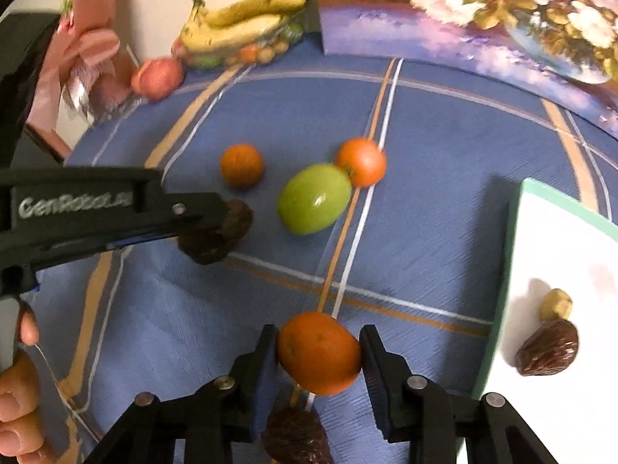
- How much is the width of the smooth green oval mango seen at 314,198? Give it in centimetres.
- 4.8 centimetres
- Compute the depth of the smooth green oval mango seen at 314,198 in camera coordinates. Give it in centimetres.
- 15.5 centimetres
